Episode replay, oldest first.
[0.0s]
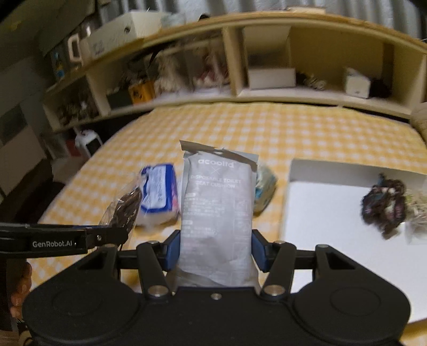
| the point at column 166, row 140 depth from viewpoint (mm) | 523 |
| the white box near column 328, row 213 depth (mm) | 290 |
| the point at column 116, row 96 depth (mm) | 819 |
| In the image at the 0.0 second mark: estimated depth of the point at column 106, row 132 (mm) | 951 |
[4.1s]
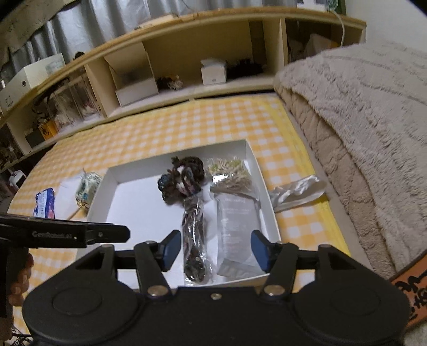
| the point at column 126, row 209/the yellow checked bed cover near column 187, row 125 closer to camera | point at column 126, row 209 |
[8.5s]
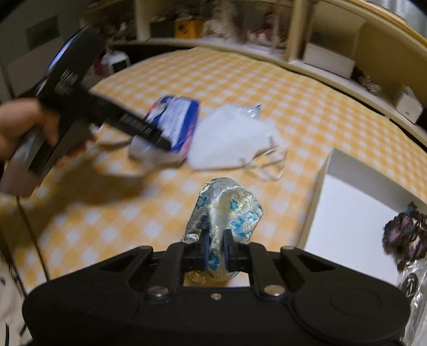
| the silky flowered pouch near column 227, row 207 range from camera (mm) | 139 |
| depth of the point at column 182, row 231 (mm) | 226 |
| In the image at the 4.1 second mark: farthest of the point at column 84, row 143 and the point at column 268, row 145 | point at column 84, row 143 |
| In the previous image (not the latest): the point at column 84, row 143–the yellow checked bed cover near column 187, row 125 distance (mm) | 418 |
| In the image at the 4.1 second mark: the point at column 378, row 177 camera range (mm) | 215 |
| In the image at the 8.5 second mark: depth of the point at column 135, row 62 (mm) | 818 |
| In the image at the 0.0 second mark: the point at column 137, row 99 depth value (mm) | 802 |
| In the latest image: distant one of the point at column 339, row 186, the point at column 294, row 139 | point at column 294, row 139 |
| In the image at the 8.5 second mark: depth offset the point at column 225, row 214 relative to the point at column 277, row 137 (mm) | -165 |
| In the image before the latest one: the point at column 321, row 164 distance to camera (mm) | 382 |
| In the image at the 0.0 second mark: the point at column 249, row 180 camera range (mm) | 140 |
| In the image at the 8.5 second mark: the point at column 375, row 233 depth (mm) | 221 |
